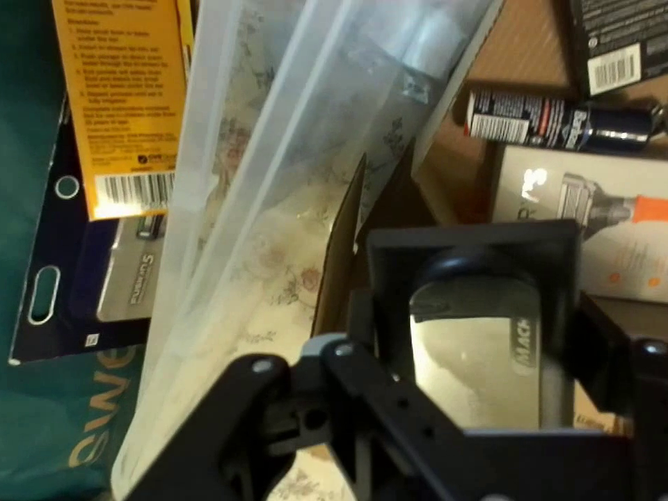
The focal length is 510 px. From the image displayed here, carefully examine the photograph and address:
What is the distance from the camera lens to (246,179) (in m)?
0.161

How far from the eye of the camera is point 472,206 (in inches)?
16.17

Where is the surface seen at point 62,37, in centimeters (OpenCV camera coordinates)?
(-11.6, -9.1, 23.0)

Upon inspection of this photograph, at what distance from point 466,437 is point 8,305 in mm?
278

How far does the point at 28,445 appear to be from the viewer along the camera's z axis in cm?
30.6

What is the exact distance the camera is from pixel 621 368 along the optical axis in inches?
4.68

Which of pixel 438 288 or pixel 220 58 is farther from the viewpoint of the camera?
pixel 220 58

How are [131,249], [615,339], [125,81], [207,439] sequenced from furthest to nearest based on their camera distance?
[131,249], [125,81], [615,339], [207,439]

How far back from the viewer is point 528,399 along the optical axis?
147 millimetres

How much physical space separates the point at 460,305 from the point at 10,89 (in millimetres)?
237

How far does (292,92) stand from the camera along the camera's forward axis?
150 mm

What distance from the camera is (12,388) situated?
290 mm

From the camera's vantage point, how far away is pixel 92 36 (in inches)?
9.18

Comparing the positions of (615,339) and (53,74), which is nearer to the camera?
(615,339)

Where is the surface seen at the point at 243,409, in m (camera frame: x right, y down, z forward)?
(-0.017, 0.031, 0.101)

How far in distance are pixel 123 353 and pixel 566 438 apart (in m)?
0.315

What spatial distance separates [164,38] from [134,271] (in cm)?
13.6

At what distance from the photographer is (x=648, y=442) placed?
0.080 metres

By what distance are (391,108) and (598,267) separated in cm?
20.6

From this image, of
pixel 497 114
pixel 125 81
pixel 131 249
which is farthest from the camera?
pixel 497 114

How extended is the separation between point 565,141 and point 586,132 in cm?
1.5

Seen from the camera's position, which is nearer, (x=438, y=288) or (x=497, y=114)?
(x=438, y=288)

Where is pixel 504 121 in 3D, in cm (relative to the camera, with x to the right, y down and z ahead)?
(12.2, -9.2, 35.6)
